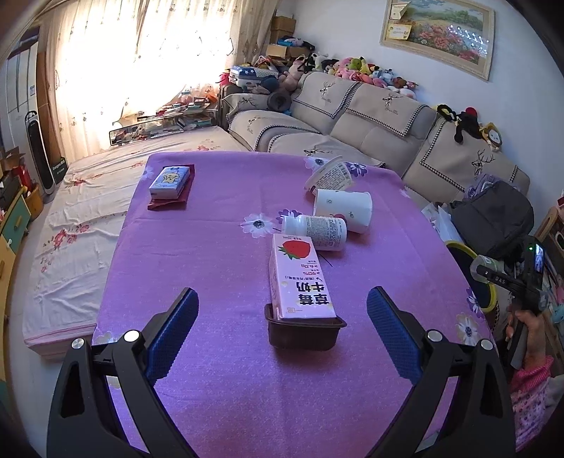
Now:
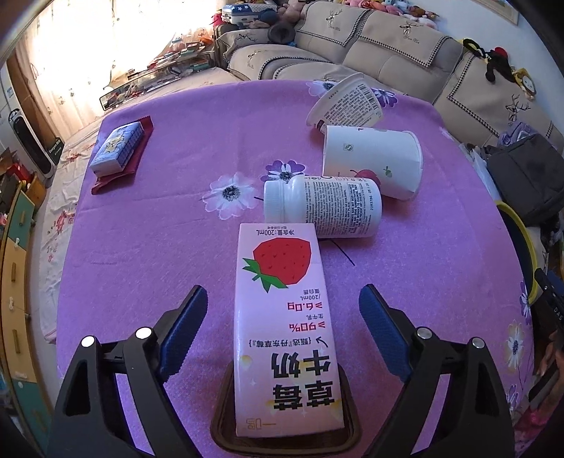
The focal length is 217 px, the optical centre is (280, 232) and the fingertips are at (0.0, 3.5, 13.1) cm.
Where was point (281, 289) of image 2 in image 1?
[297, 259]
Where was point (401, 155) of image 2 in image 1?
[360, 206]
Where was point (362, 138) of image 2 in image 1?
[338, 196]
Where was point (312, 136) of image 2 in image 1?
[307, 196]
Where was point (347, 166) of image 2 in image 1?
[328, 212]
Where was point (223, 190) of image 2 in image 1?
[253, 222]
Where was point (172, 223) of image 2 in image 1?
[220, 236]
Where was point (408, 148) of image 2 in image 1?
[364, 202]
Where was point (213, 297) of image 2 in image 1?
[251, 278]
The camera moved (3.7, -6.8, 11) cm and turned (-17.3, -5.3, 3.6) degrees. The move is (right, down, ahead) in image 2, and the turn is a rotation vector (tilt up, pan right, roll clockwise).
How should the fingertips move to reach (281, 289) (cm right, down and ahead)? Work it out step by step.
Same point in image 1: (297, 259)
Lens distortion: small
Without the rotation = (297, 259) rotated by (17.3, 5.3, -3.6) degrees = (317, 191)
Disparity in y = 191 - 289 = -98 px
Pixels from centre = 191 - 232 = -41 px
Depth = (focal length · move down - pixels from centre · move ahead) / disparity = (217 · (-6.8) - (-41) · 11) / (-98) = (-1475.6 - (-451)) / (-98) = -1024.6 / (-98) = 10.5 cm
Right of the camera = (x - centre x) · depth / focal length = (281 - 280) · 10.5 / 217 = 0.0 cm
Down from the camera = (y - centre y) · depth / focal length = (289 - 232) · 10.5 / 217 = 2.8 cm
From the fingertips = (right, down, depth) - fingertips = (0.0, 2.8, 10.5) - (0.0, 3.5, 13.1) = (0.0, -0.7, -2.6) cm
If I closed now, would that point be between the fingertips? maybe
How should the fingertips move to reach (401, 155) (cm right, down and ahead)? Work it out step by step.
Same point in image 1: (360, 206)
Lens distortion: too large to triangulate
Depth ≈ 13.7 cm
Right of the camera ≈ 9.0 cm
Down from the camera ≈ -5.7 cm
From the fingertips = (right, down, depth) - fingertips = (9.0, -5.7, 13.7) - (0.0, 3.5, 13.1) = (9.0, -9.2, 0.6) cm
If I closed now, would that point be between the fingertips? no
